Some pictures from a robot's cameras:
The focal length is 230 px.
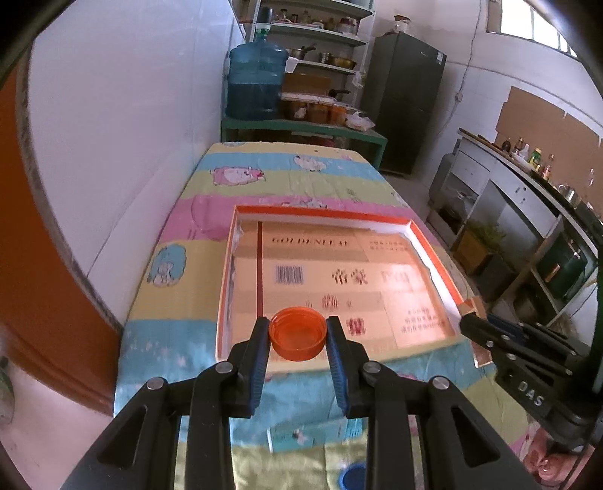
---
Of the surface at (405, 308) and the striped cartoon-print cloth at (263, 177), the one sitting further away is the striped cartoon-print cloth at (263, 177).
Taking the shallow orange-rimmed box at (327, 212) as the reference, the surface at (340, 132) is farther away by 60.5 cm.
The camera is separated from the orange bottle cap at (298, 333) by 11.7 cm.
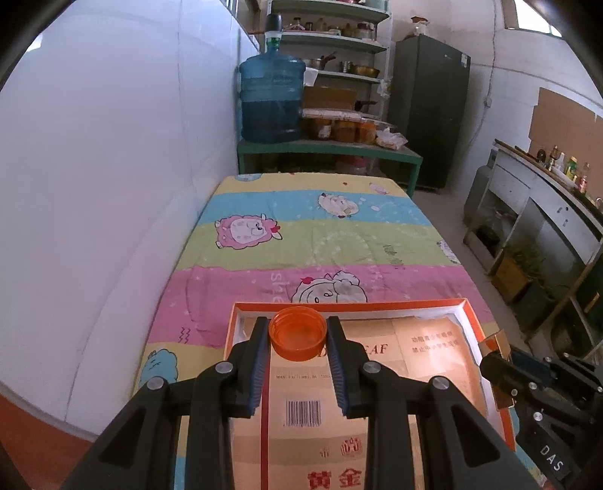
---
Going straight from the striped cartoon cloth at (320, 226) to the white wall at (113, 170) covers 33.7 cm.
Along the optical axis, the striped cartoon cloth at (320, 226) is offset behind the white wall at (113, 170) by 23.3 cm.
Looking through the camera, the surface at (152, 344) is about 22.6 cm away.
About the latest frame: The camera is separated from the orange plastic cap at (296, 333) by 11.9 cm.
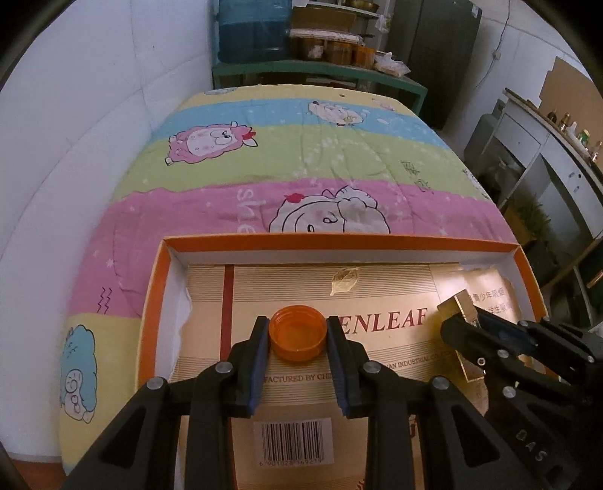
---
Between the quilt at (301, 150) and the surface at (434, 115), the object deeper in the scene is the surface at (434, 115).
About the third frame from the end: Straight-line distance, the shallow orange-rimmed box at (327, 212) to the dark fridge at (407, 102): 203.2 cm.
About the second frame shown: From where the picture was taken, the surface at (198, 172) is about 43.6 cm away.
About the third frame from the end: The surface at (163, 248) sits 28.3 cm from the camera.
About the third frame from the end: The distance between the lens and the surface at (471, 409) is 4.7 cm.
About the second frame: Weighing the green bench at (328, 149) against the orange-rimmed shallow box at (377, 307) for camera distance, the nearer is the orange-rimmed shallow box.
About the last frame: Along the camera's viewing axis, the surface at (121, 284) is 13.4 cm out.
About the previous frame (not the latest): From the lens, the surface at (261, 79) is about 66.7 cm away.
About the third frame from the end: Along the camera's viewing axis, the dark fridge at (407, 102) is 154.1 cm out.
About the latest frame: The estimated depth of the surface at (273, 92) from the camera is 35.7 cm.
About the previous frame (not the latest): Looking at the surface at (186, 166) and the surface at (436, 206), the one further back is the surface at (436, 206).
